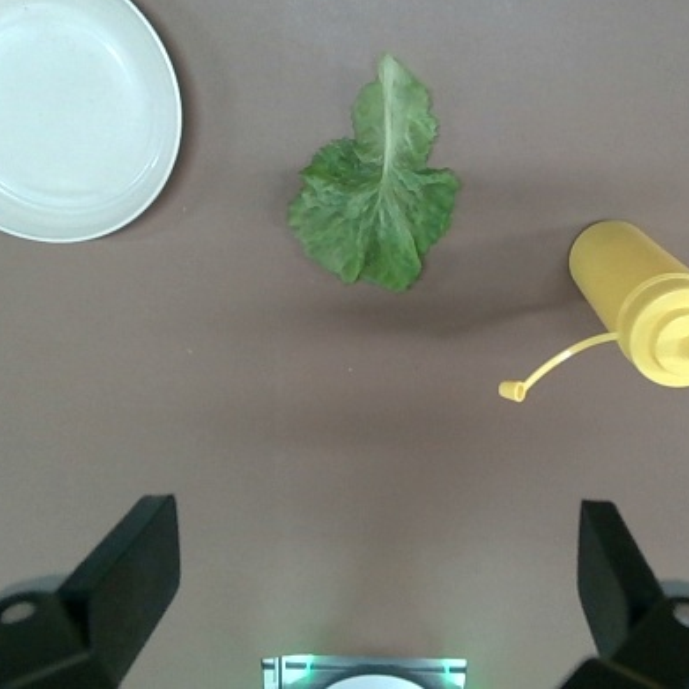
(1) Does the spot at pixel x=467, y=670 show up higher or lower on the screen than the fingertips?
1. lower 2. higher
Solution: 1.
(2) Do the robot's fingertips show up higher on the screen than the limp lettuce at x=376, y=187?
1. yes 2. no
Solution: 2.
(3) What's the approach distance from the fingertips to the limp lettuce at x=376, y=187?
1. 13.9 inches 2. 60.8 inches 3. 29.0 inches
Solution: 1.
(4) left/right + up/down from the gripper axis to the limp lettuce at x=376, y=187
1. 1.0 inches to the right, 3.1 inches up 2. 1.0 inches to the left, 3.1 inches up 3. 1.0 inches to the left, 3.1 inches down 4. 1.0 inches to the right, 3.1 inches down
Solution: 2.
